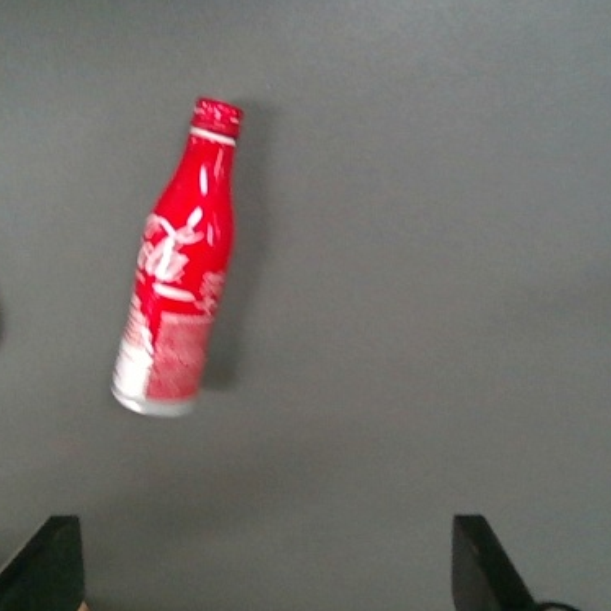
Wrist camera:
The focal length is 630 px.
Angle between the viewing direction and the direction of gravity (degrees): 13
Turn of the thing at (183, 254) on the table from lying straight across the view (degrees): 75
